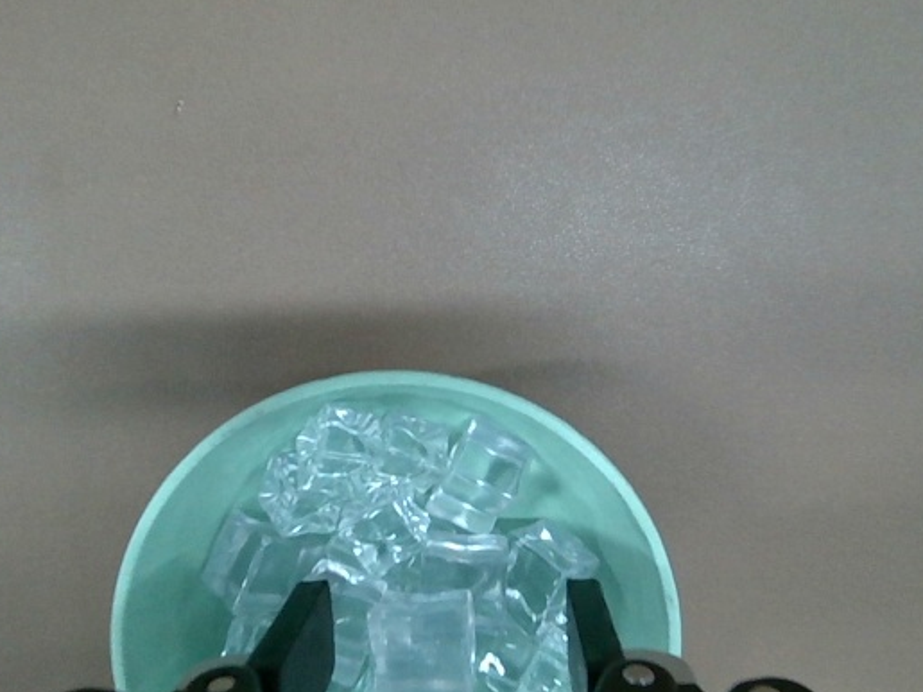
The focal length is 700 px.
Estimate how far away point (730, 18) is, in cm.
20.1
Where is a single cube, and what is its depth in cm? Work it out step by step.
Location: (422, 651)
Endpoints: (372, 654), (474, 661)
Span in the image = √((474 - 372)² + (661 - 654)²) = 102 px
Actual span ≈ 2.9 cm
Distance from the camera = focal length × actual span / span in the image = 700 × 2.9 / 102 = 19.9 cm
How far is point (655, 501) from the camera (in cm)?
21.8
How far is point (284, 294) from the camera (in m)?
0.207
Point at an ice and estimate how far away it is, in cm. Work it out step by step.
Location: (409, 603)
Endpoints: (372, 654), (474, 661)
Span in the image = √((474 - 372)² + (661 - 654)²) = 102 px
Actual span ≈ 2.9 cm
Distance from the camera = focal length × actual span / span in the image = 700 × 2.9 / 102 = 19.9 cm
